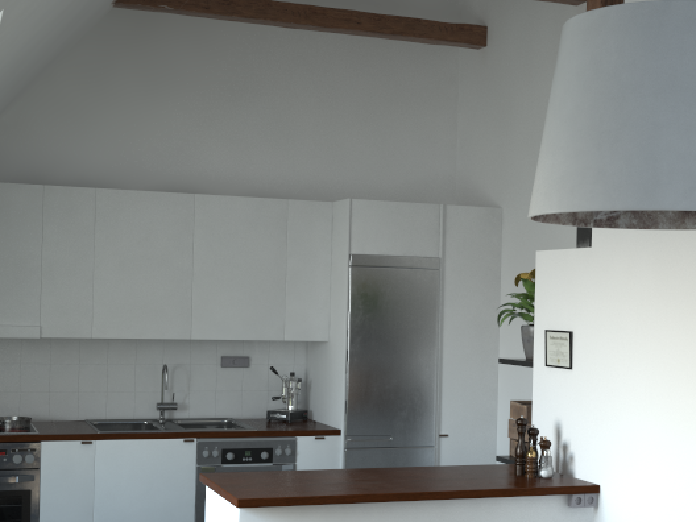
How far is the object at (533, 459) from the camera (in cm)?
550.2
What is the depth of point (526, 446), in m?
5.553
